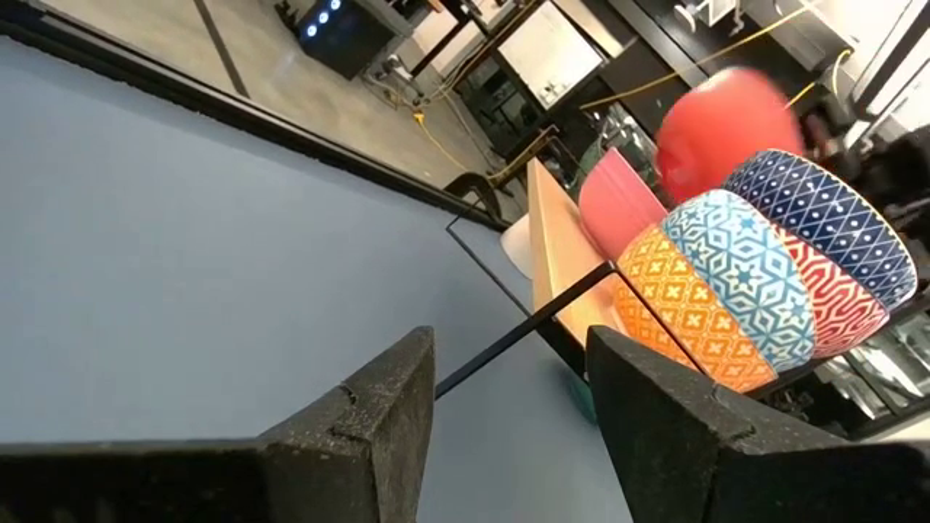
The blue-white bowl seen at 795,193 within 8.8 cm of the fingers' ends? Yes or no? No
